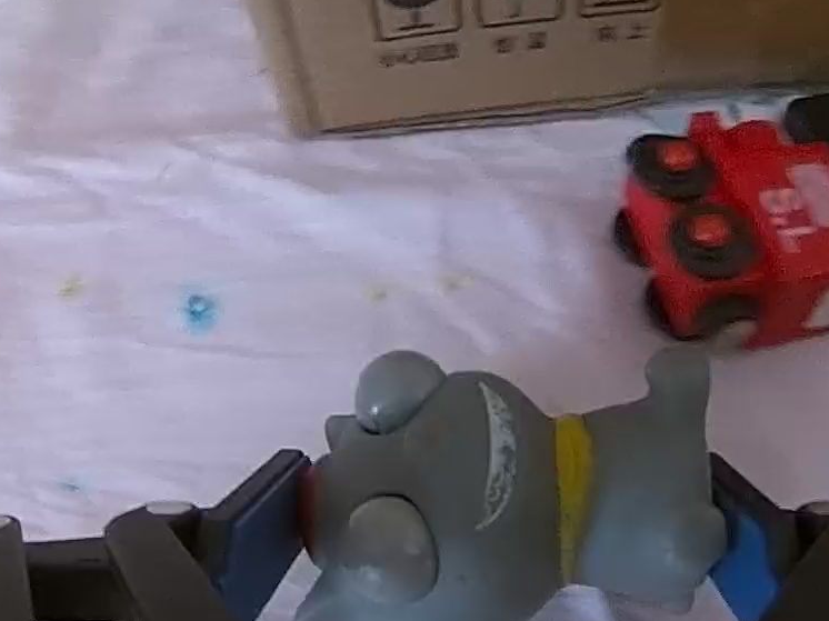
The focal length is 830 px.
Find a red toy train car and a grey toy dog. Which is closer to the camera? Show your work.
Red toy train car: pixel (753, 233), depth ≈ 16.6 cm
Grey toy dog: pixel (457, 504), depth ≈ 11.7 cm
Compare the depths: 11.7 < 16.6
Closer: grey toy dog
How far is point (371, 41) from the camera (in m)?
0.188
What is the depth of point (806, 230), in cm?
16.5
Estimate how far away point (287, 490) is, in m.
0.125
